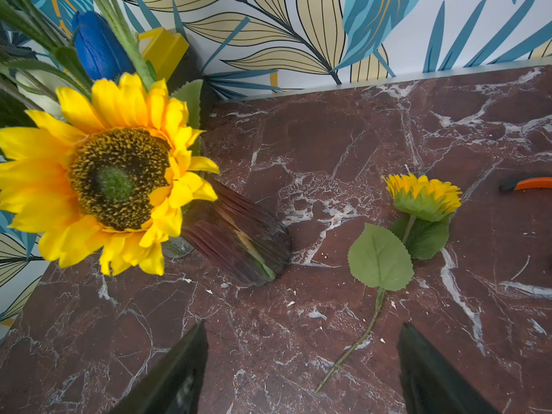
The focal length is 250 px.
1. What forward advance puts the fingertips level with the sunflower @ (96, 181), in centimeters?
6 cm.
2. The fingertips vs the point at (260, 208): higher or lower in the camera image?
The fingertips are lower in the camera image.
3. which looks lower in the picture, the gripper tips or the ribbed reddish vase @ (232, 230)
The gripper tips are lower in the picture.
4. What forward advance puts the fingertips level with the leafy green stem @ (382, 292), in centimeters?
16 cm.
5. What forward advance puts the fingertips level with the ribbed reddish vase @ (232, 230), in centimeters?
16 cm.
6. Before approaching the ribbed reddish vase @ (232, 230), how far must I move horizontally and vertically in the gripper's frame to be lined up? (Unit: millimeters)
It's 76 mm left and 64 mm down in the gripper's frame.
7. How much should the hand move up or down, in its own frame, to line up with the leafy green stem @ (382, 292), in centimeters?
The gripper's vertical error to the leafy green stem @ (382, 292), expressed in its own frame, is 15 cm down.
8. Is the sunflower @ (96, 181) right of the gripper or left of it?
The sunflower @ (96, 181)? left.
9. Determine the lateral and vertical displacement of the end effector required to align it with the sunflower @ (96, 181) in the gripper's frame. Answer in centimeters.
The sideways and vertical offset from the gripper's axis to the sunflower @ (96, 181) is 11 cm left and 4 cm up.
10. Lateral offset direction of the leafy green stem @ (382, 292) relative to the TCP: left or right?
Right, I think.
